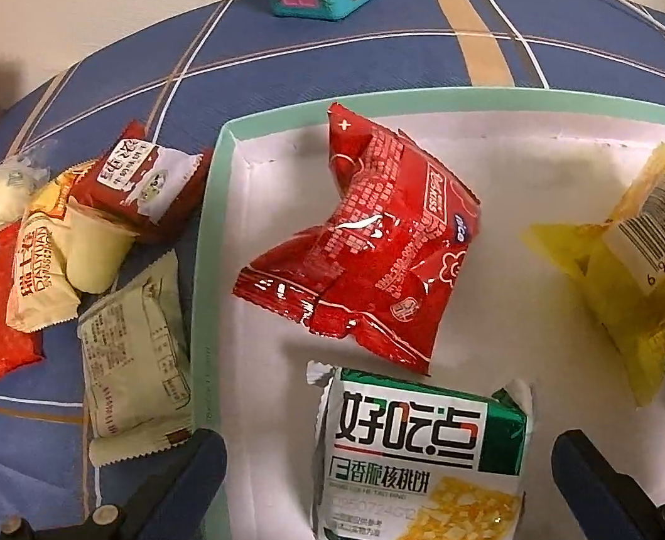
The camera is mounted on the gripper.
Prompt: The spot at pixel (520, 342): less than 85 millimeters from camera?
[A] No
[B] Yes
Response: A

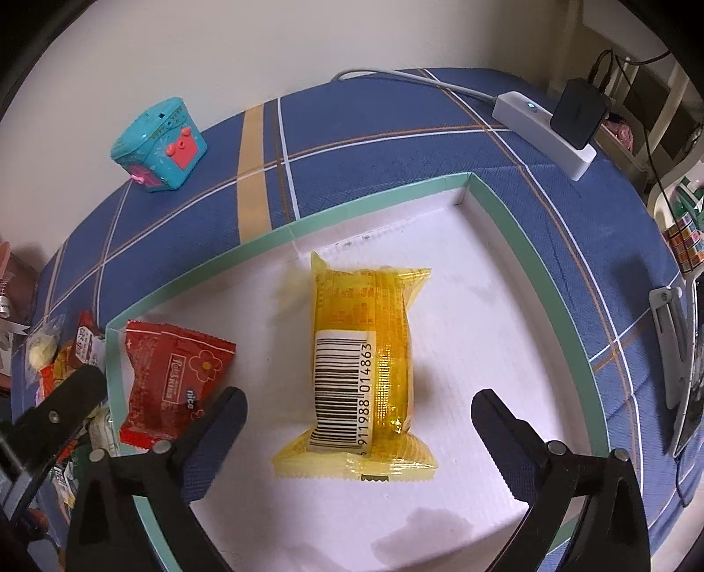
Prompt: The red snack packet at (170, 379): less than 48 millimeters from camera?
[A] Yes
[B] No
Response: B

